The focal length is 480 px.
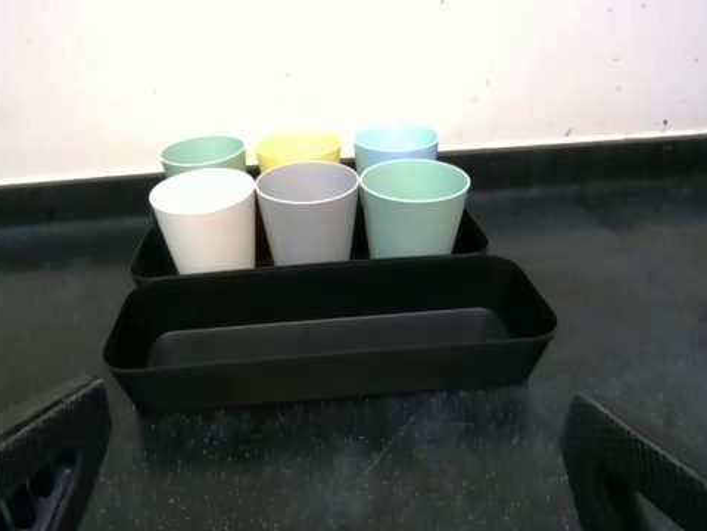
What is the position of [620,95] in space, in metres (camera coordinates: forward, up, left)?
(0.529, 0.180, -0.281)

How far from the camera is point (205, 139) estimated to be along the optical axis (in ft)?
1.567

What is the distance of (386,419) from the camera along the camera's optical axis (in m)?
0.286

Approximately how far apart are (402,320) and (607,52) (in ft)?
1.205

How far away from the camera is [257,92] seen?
49.3 cm

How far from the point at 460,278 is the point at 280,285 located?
0.436 ft

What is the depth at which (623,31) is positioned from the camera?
49.6 cm

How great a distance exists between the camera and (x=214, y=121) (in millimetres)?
507

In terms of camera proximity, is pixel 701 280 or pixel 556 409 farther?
pixel 701 280

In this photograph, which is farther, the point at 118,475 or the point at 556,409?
the point at 556,409

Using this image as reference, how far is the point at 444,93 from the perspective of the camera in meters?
0.517

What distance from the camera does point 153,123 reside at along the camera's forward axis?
1.633 ft

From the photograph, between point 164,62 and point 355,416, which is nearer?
point 355,416

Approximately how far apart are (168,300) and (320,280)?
112 mm

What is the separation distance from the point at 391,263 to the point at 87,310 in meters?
0.251

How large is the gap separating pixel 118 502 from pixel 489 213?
0.437m

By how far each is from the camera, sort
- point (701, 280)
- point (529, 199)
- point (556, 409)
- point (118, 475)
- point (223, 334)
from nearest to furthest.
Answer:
point (118, 475) → point (556, 409) → point (223, 334) → point (701, 280) → point (529, 199)

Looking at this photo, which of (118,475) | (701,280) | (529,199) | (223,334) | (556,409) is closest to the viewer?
(118,475)

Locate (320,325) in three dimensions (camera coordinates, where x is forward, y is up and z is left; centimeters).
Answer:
(35.9, -4.5, 2.6)

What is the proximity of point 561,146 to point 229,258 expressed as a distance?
39.1 cm

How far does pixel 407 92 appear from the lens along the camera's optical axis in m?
0.513

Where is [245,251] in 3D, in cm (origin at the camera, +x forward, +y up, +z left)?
(36.6, 1.1, 8.5)

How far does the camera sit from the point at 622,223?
0.514 metres
